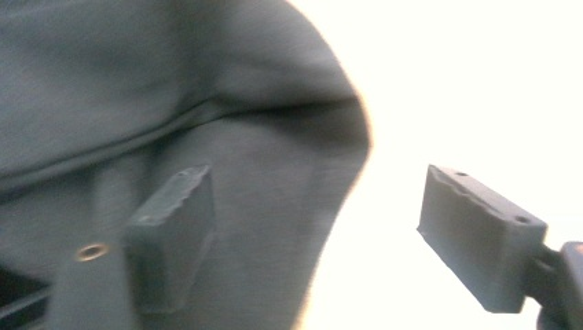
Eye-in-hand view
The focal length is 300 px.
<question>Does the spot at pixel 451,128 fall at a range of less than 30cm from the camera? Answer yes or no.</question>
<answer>yes</answer>
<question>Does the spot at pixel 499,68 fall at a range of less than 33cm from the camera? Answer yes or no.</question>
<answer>yes</answer>
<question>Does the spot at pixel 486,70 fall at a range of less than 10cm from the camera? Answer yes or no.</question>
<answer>no</answer>
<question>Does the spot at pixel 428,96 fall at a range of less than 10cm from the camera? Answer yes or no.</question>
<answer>no</answer>
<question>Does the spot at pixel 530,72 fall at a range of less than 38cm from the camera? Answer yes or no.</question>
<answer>yes</answer>
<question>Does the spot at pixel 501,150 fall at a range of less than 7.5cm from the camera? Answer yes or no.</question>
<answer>no</answer>
